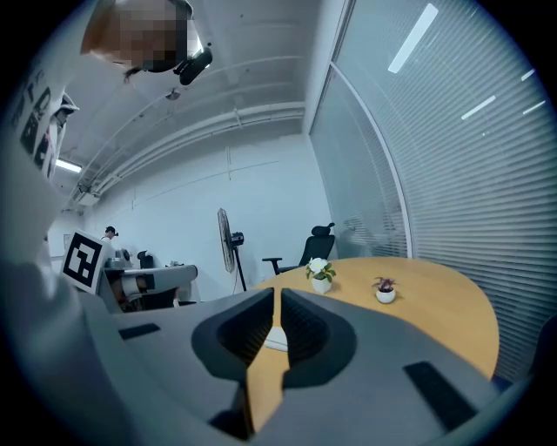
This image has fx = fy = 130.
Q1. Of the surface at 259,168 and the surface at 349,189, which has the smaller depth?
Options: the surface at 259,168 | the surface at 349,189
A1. the surface at 349,189

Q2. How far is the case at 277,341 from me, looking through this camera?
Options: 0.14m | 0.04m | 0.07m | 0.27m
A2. 0.27m

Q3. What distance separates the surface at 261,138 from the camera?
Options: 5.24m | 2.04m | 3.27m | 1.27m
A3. 2.04m

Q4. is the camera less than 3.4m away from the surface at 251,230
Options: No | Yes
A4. Yes

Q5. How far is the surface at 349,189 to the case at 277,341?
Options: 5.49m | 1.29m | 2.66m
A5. 1.29m

